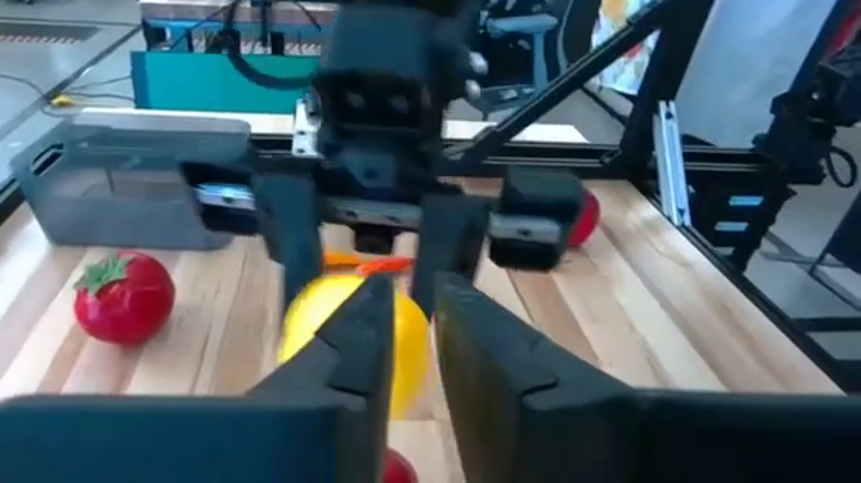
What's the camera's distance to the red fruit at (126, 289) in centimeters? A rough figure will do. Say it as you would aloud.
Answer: thirty-five centimetres
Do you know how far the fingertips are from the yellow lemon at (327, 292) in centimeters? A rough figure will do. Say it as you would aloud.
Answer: six centimetres
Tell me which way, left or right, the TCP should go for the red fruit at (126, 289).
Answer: left
